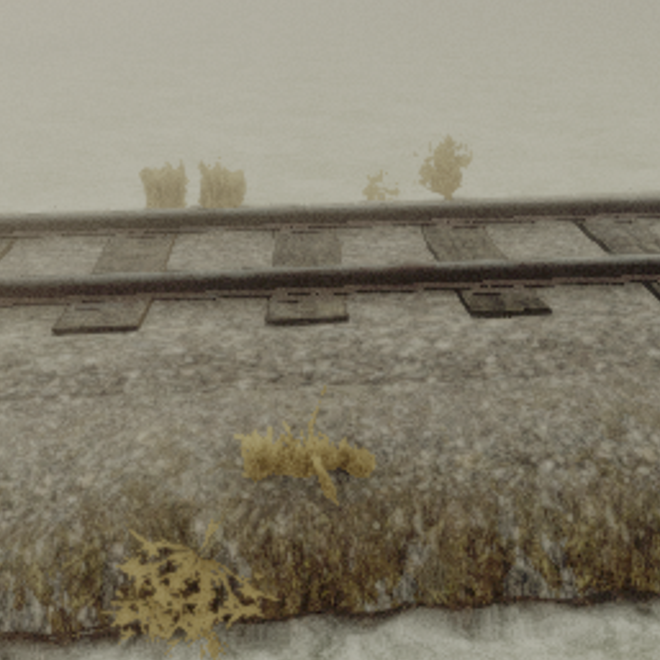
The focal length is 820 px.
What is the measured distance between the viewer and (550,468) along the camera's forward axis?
179 inches

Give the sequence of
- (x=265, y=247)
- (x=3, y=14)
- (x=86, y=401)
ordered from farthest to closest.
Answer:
(x=3, y=14)
(x=265, y=247)
(x=86, y=401)

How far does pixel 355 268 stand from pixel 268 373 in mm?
1151

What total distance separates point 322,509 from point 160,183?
5559mm

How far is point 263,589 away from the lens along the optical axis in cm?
434

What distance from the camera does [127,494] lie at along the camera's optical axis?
4446 mm

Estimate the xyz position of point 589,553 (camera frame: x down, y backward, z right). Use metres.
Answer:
(1.10, -4.40, 1.33)

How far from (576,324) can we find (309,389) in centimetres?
189

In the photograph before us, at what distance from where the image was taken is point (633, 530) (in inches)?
174

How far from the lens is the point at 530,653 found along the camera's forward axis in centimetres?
439

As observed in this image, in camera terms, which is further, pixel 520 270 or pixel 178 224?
pixel 178 224

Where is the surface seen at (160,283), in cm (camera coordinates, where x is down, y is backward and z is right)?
(-37, -599, -121)

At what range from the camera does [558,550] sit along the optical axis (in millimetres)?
4400

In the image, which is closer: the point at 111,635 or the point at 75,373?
the point at 111,635

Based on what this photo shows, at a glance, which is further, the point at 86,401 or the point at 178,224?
the point at 178,224

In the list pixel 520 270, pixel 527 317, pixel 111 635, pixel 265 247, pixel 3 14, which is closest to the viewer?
pixel 111 635

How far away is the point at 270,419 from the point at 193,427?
434mm

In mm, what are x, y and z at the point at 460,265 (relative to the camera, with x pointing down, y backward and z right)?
(-500, -6006, 968)

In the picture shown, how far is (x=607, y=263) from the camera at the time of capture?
6049mm
